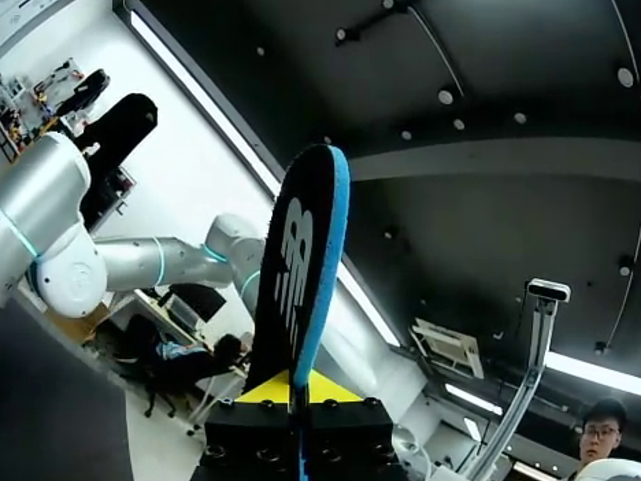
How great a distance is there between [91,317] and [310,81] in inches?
122.21

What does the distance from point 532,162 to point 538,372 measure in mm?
1535

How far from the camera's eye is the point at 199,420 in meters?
2.453

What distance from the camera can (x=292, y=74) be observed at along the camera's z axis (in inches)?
112.09

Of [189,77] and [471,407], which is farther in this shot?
[471,407]

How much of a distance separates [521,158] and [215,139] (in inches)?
118.53

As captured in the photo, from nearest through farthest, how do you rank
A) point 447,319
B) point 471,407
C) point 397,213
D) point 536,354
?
point 536,354, point 397,213, point 447,319, point 471,407

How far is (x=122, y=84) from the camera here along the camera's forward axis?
2318 millimetres

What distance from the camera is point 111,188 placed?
2.067 meters

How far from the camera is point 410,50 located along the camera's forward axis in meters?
1.832

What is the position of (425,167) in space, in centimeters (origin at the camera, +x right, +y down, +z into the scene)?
(85.3, -59.6, 220.1)

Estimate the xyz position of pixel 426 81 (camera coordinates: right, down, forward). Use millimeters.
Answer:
(862, -1281, 1964)

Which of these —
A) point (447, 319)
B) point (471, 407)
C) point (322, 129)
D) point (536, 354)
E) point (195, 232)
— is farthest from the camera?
point (471, 407)

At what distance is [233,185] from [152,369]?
7.099ft

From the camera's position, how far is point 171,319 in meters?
2.382

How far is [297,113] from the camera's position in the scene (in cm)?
315.6

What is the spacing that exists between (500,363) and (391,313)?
1.856m

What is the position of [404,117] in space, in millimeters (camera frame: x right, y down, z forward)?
(770, -1121, 2384)

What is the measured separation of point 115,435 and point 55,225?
2.016ft

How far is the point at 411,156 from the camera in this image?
222.2 cm

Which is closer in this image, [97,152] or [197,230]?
[97,152]

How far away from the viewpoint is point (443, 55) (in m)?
1.665
